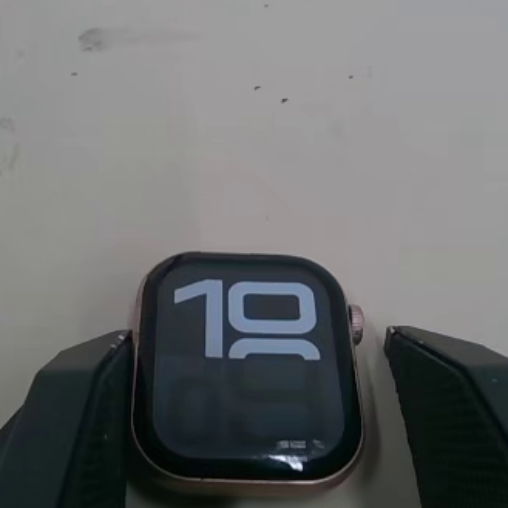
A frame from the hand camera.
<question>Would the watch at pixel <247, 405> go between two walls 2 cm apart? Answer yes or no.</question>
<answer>no</answer>
